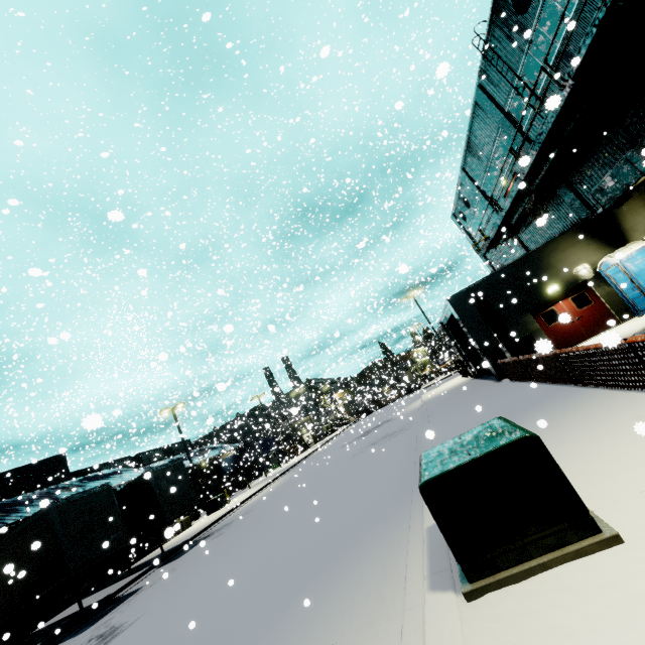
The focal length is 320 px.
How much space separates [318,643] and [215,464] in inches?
1595

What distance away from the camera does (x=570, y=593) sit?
2.62 m

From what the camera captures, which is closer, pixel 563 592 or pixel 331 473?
pixel 563 592

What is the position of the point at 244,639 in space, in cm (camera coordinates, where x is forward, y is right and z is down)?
(515, -125, 506)

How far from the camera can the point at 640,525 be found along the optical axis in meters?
2.91

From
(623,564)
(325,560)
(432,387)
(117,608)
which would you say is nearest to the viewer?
(623,564)

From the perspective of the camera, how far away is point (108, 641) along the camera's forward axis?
8797mm

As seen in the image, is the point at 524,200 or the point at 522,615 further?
the point at 524,200

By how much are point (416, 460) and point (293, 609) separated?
6.09 meters

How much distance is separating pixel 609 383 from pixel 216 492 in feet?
152

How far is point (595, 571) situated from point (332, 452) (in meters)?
28.3

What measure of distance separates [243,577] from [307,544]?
6.11 ft

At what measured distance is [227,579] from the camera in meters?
8.64

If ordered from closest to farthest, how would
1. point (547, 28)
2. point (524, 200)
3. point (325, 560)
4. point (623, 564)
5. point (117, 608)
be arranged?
point (623, 564)
point (325, 560)
point (117, 608)
point (547, 28)
point (524, 200)

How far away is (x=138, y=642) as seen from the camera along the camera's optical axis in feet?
24.7

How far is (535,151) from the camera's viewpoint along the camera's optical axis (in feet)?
41.8

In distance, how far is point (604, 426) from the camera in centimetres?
523

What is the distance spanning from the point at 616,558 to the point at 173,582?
45.9ft

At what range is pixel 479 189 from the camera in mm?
25609

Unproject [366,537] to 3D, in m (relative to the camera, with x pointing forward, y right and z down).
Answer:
(6.58, 0.89, 4.39)

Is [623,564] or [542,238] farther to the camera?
[542,238]

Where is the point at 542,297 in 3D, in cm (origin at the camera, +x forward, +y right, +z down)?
(1630, 1113, -125)

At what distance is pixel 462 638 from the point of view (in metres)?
2.70
